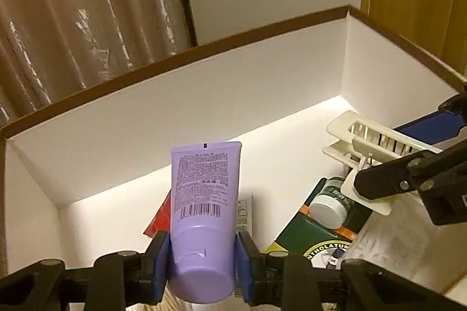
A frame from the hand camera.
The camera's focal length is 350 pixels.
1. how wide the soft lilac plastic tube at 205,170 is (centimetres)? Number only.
2.8
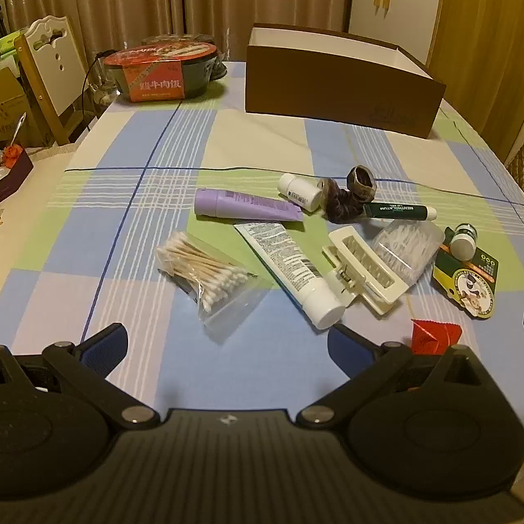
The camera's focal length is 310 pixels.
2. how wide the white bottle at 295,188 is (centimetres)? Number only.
2.7
